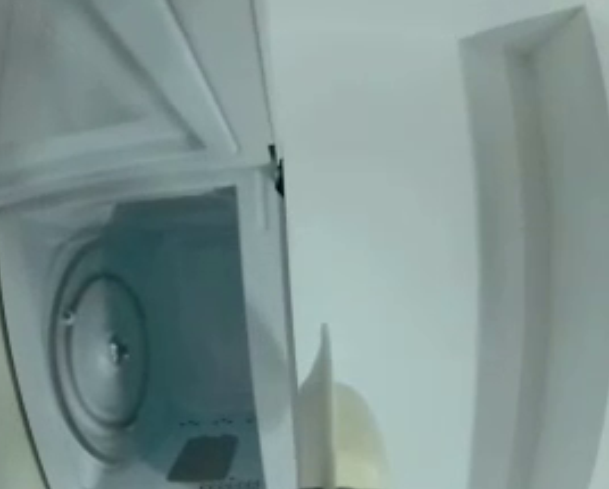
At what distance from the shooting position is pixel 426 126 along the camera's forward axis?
21.31 inches

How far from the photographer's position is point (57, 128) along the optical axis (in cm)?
15.7

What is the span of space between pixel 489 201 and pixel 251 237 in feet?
1.520

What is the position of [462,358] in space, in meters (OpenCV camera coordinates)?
(0.269, 0.186, 0.521)

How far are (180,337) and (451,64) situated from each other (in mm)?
618

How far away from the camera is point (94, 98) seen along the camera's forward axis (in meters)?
0.137

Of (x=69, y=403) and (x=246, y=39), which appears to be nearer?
(x=246, y=39)

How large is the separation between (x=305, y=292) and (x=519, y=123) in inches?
18.78

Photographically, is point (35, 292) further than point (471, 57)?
No

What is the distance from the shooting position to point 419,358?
1.705ft

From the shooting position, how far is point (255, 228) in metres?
0.234

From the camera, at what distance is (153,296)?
0.462 metres

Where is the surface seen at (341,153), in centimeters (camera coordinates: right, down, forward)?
(5.6, -14.2, 53.5)

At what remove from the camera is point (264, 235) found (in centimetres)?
23.4

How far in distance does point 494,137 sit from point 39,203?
62.2cm

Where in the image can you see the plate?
(328, 401)

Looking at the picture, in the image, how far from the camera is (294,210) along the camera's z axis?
0.529 m

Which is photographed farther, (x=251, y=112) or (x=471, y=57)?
(x=471, y=57)
